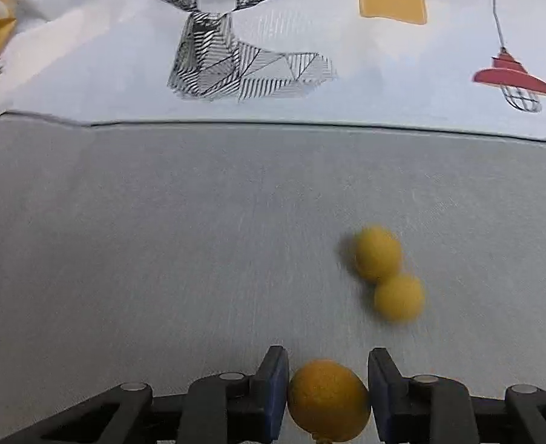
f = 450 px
**the camera and the spot at pixel [304, 313] less than 10 cm apart? True or false?**
False.

**I'd like the distance from the camera to the spot at pixel [479, 75]. Answer in centimeters. Digits only.**
32.1

**What distance separates the spot at pixel [514, 79] from the camera (centimeters)? Digits only.**
32.0

